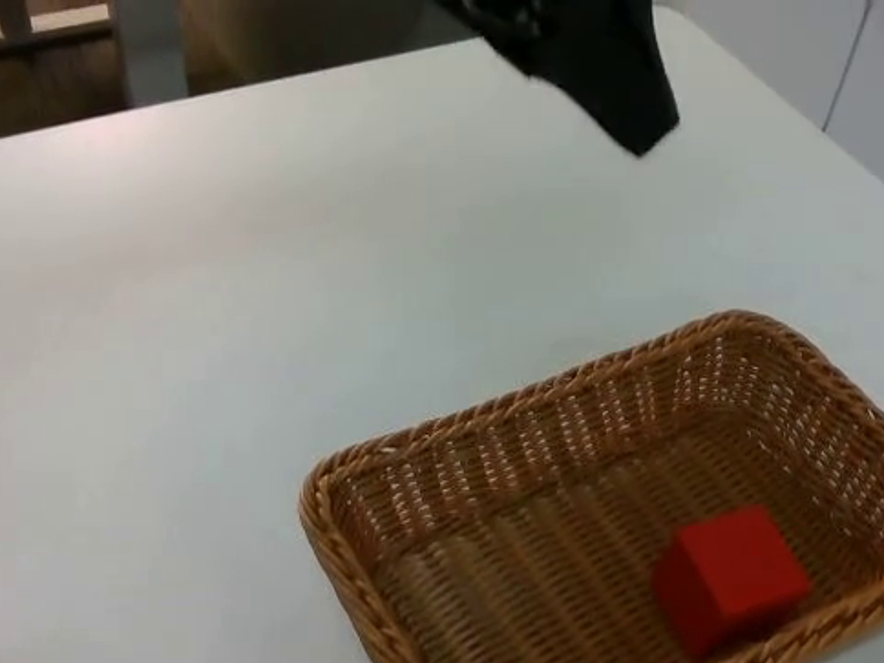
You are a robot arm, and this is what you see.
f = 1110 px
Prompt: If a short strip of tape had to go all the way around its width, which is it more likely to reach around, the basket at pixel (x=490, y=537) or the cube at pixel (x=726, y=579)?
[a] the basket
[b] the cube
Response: b

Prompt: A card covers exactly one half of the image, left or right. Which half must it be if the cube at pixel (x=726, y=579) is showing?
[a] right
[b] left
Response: b

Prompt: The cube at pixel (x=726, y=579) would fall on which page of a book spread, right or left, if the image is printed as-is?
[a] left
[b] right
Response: b

